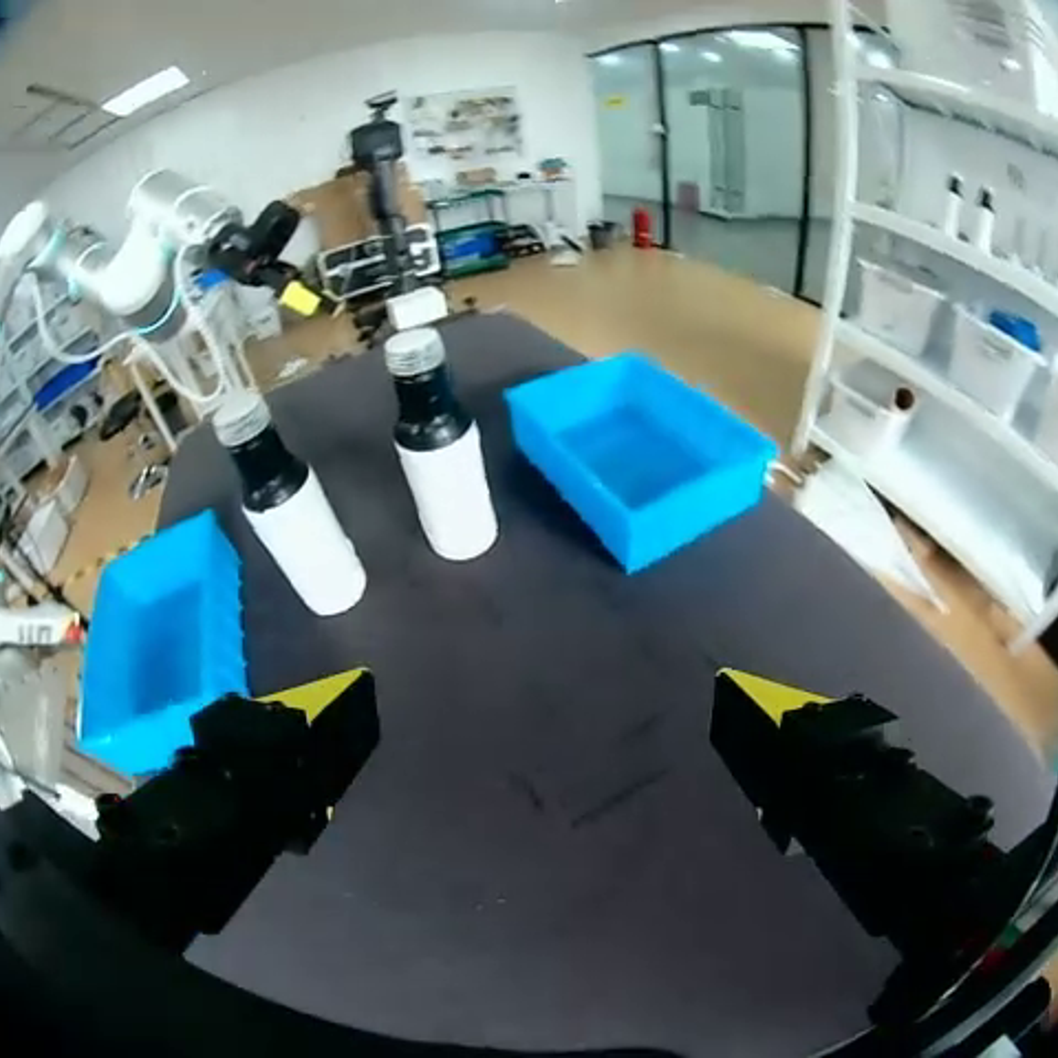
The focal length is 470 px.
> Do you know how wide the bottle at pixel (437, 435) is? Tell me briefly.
The bottle at pixel (437, 435): about 6.4 centimeters.
